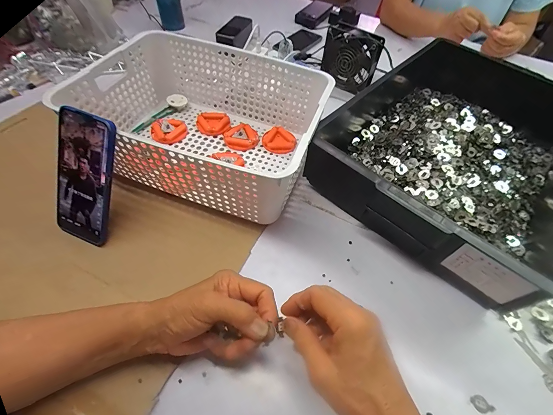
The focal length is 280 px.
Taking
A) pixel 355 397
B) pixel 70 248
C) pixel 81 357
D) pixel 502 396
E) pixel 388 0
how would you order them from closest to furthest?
pixel 355 397, pixel 81 357, pixel 502 396, pixel 70 248, pixel 388 0

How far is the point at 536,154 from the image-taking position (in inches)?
22.00

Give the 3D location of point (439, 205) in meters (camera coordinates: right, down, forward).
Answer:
(0.236, -0.003, 0.408)

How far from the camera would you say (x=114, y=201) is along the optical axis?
42.8 cm

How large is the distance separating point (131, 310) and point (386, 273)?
12.55 inches

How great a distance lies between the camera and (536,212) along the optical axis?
47.9 centimetres

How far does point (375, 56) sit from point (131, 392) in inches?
27.42

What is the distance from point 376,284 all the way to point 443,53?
0.579 meters

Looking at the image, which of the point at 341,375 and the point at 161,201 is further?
the point at 161,201

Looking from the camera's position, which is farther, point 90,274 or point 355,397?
point 90,274

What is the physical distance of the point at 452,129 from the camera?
0.504 m

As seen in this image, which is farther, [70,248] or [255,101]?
[255,101]

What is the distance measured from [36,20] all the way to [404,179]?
0.858 metres

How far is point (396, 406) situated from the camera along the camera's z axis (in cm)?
20.2

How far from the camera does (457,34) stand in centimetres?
70.8

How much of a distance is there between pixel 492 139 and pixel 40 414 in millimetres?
736

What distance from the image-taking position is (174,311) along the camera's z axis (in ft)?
0.851

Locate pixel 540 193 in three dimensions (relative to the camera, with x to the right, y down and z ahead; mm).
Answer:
(458, -25, 490)

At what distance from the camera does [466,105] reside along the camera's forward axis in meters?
0.546

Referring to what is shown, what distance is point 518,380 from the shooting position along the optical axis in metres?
0.322

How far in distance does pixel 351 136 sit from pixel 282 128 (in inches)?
5.23

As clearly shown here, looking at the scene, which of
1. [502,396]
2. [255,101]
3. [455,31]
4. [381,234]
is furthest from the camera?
[455,31]

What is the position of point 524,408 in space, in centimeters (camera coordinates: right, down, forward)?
(26.8, 21.7, 30.5)
